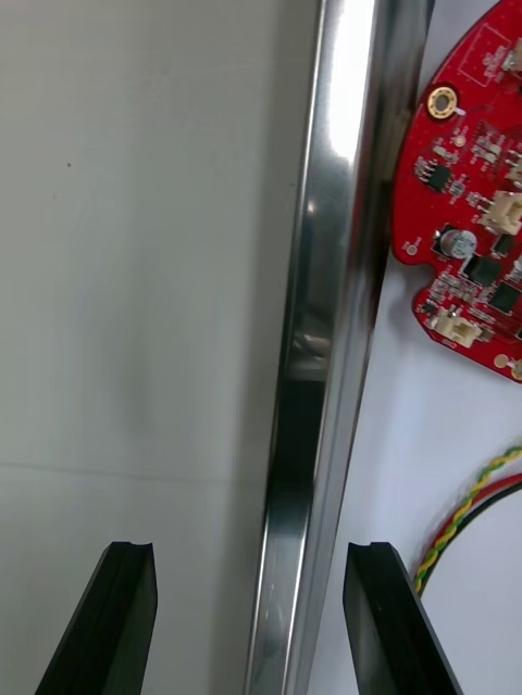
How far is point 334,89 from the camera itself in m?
0.076

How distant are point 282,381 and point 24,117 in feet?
0.311

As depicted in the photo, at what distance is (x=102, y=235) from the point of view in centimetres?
11.6

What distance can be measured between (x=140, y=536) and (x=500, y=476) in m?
0.113

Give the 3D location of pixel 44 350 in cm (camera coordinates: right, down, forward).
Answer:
(-6.1, 0.1, 12.5)

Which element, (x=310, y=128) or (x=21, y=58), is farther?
(x=21, y=58)

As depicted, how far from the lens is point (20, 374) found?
0.127 metres

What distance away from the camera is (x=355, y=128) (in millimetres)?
77

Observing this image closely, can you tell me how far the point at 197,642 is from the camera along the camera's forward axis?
0.491 ft

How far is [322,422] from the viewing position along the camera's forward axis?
0.300 ft

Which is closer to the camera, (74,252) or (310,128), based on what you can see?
(310,128)

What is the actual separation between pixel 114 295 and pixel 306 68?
76 mm

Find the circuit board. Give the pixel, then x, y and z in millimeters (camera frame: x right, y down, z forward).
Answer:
[479,218], at (51, -29, 96)

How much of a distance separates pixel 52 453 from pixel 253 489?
64mm

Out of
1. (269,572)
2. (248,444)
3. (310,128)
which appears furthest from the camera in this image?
(248,444)

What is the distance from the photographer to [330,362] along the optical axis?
88mm

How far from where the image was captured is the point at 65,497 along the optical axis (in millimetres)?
137

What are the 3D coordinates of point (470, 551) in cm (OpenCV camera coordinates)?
(6.7, 6.3, 13.1)
